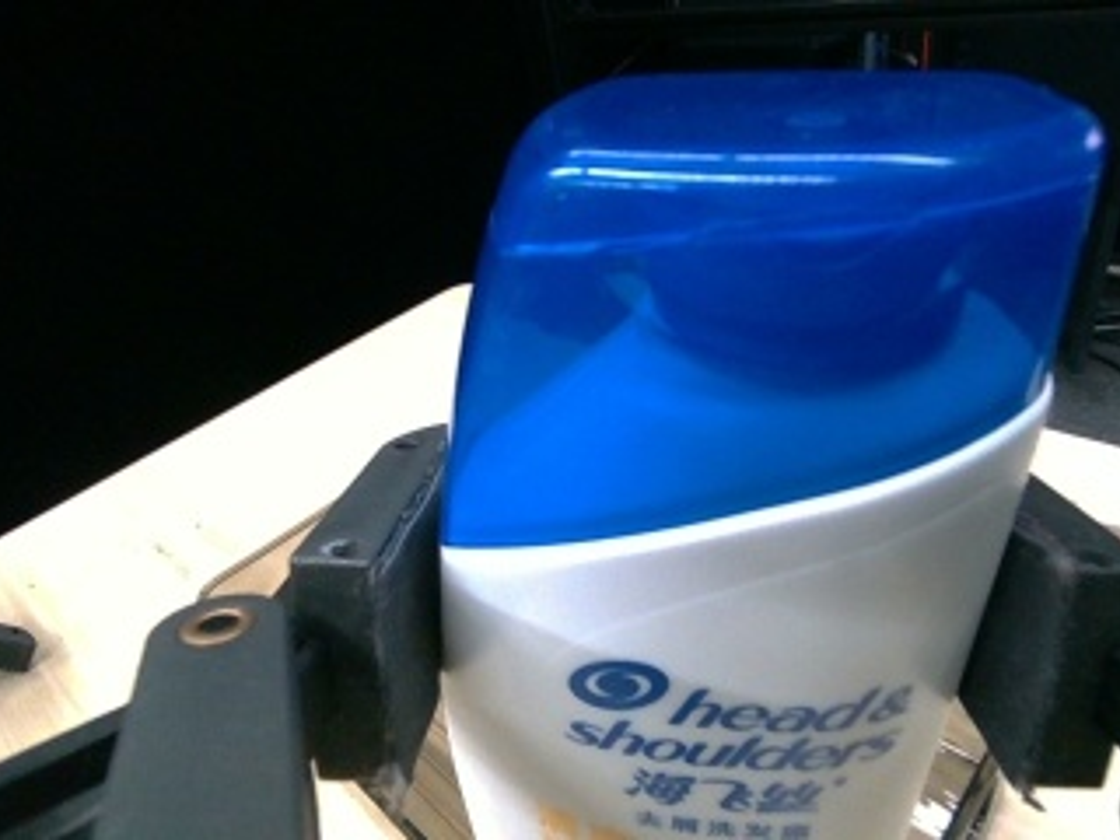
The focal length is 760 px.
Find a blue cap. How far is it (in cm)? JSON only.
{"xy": [782, 253], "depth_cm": 5.3}
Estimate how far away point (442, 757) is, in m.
0.29
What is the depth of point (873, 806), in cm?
8.1
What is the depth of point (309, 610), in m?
0.07
